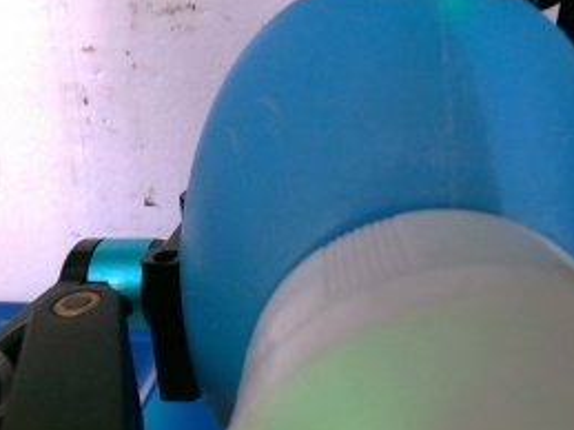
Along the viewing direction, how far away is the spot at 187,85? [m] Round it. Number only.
0.30

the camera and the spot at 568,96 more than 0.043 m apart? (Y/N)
Y.

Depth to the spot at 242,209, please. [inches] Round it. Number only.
3

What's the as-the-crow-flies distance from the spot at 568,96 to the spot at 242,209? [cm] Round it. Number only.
6

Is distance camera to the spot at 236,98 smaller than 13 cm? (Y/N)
Y.

